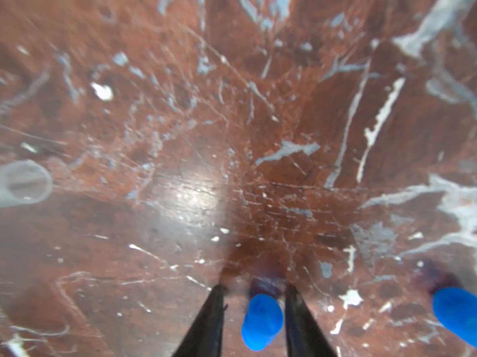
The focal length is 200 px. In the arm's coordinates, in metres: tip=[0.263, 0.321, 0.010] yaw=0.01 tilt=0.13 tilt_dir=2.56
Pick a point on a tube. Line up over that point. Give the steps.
Tube: pixel (15, 184)
Going straight down, the gripper lands at: (253, 294)
Gap right in the image ≈ -0.104 m
Gap up in the image ≈ 0.049 m
Image right, in the arm's axes = (cos(yaw), sin(yaw)) = (cos(0.01), sin(0.01)) = (1.000, 0.010)
Image up, in the arm's axes = (-sin(yaw), cos(yaw)) = (-0.010, 1.000)
Move = gap right · image right + gap up · image up = -0.104 · (1.000, 0.010) + 0.049 · (-0.010, 1.000) = (-0.104, 0.048) m
Target = tip + move = (0.263, 0.321) + (-0.104, 0.048) = (0.159, 0.369) m
Length of the move = √((-0.104)² + 0.048²) = 0.115 m
Lined up to begin with (within 0.02 m)? 0.115 ≥ 0.02, so no
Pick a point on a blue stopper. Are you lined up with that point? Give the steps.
Blue stopper: pixel (462, 313)
Going straight down, the gripper lands at: (253, 294)
Gap right in the image ≈ 0.081 m
Gap up in the image ≈ 0.010 m, ignoring height (the point only appears below the landing spot because of the viewpoint)
Image right, in the arm's axes = (cos(yaw), sin(yaw)) = (cos(0.01), sin(0.01)) = (1.000, 0.010)
Image up, in the arm's axes = (-sin(yaw), cos(yaw)) = (-0.010, 1.000)
Move = gap right · image right + gap up · image up = 0.081 · (1.000, 0.010) + 0.010 · (-0.010, 1.000) = (0.081, 0.011) m
Target = tip + move = (0.263, 0.321) + (0.081, 0.011) = (0.344, 0.332) m
Length of the move = √(0.081² + 0.011²) = 0.082 m
Lined up (within 0.02 m)? 0.082 ≥ 0.02, so no
